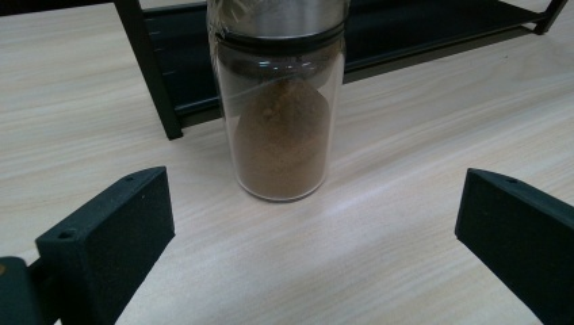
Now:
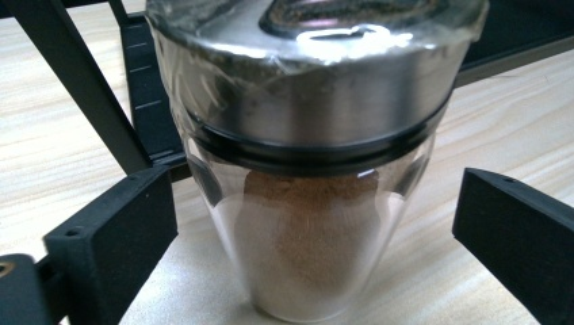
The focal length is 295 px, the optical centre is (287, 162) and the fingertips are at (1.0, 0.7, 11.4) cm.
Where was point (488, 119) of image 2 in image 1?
[422, 89]
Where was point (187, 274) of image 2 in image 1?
[200, 179]
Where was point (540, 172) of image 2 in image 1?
[453, 121]
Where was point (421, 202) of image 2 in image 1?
[366, 138]
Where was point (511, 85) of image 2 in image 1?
[443, 67]
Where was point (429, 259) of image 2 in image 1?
[369, 169]
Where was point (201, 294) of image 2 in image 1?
[210, 191]
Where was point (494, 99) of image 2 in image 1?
[430, 75]
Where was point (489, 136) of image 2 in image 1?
[421, 99]
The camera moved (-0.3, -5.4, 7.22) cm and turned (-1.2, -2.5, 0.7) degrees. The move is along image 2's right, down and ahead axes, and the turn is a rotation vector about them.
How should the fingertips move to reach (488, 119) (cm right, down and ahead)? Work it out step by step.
Same point in image 1: (422, 89)
Lens distortion: small
Corrected for the turn = (422, 89) rotated by (1.2, 2.5, -0.7) degrees = (438, 79)
Disparity in x = 438 − 488 = -50 px
Pixels from centre = 438 − 287 = 151 px
Depth = (focal length × move right − pixels from centre × move ahead) ÷ disparity = (295 × (-0.3) − 151 × 7.22) ÷ (-50) = (-88.5 − 1090.22) ÷ (-50) = -1178.72 ÷ (-50) = 23.6 cm
Right of the camera ≈ 16.3 cm
Down from the camera ≈ -3.5 cm
From the fingertips = (right, down, depth) − fingertips = (16.3, -3.5, 23.6) − (1.0, 0.7, 11.4) = (15.3, -4.2, 12.2) cm
Between the fingers? no
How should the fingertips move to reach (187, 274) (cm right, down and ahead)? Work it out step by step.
Same point in image 1: (200, 179)
Lens distortion: small
Corrected for the turn = (200, 179) rotated by (1.2, 2.5, -0.7) degrees = (214, 174)
Disparity in y = 174 − 274 = -100 px
Pixels from centre = 174 − 162 = 12 px
Depth = (focal length × move down − pixels from centre × move ahead) ÷ disparity = (295 × (-5.4) − 12 × 7.22) ÷ (-100) = (-1593 − 86.64) ÷ (-100) = -1679.64 ÷ (-100) = 16.8 cm
Right of the camera = (x − centre x) × depth ÷ focal length = (187 − 287) × 16.8 ÷ 295 = -5.7 cm
Down from the camera = (y − centre y) × depth ÷ focal length = (274 − 162) × 16.8 ÷ 295 = 6.4 cm
From the fingertips = (right, down, depth) − fingertips = (-5.7, 6.4, 16.8) − (1.0, 0.7, 11.4) = (-6.7, 5.7, 5.4) cm
Between the fingers? no
